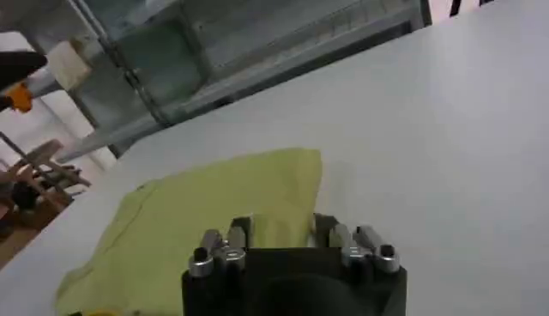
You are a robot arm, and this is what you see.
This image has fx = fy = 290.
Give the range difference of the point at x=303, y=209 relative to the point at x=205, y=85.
-107.7 cm

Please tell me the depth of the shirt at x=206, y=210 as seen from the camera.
30.9 cm

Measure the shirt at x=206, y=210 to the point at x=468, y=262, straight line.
23.9 cm

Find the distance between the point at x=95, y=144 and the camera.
148.0 cm

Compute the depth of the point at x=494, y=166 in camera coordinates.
20.1 cm

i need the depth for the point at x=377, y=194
23.1 cm

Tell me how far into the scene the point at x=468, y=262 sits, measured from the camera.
15.9 cm

